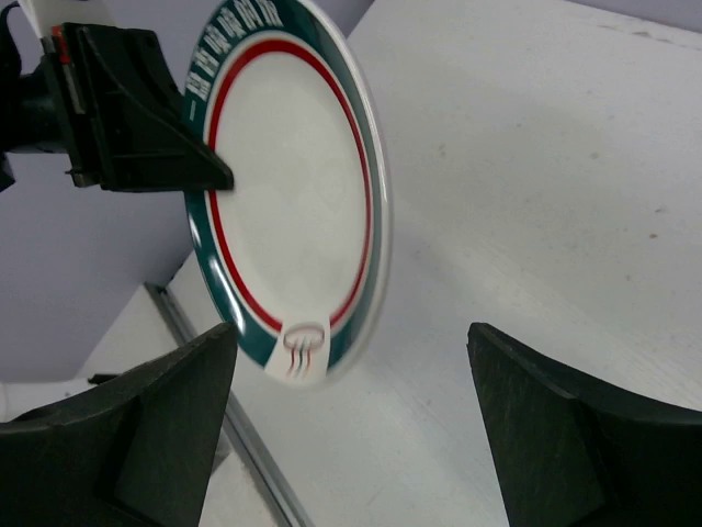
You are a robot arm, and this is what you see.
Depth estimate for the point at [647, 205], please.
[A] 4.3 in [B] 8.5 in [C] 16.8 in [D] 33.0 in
[C] 16.8 in
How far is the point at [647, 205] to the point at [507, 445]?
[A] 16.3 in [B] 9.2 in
[A] 16.3 in
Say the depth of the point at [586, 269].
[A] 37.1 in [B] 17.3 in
[B] 17.3 in
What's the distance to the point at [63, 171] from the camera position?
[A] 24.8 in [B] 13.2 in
[A] 24.8 in
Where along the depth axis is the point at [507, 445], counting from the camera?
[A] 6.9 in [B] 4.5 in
[B] 4.5 in
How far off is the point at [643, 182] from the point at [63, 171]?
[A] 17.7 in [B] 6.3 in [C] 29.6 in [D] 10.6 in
[C] 29.6 in
